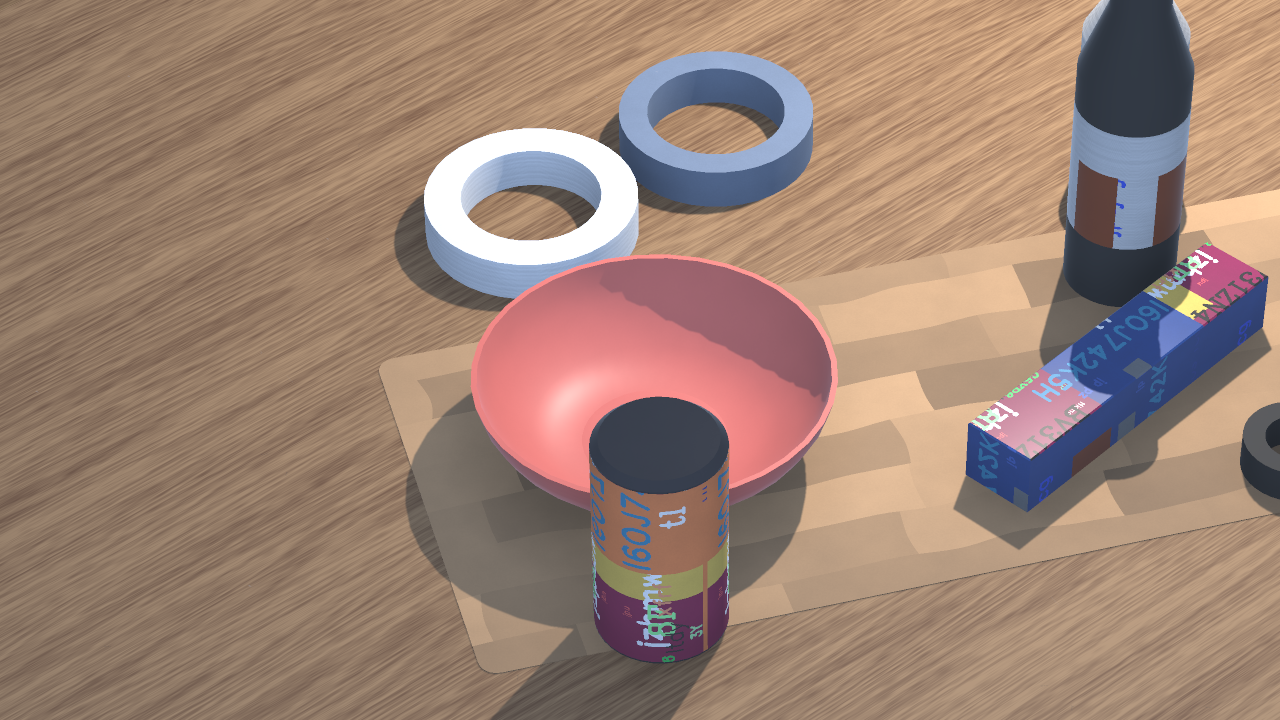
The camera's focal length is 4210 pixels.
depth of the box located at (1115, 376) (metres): 2.13
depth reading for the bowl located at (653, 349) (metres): 2.19
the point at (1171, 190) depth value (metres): 2.18
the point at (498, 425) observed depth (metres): 2.12
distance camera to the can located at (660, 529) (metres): 1.97
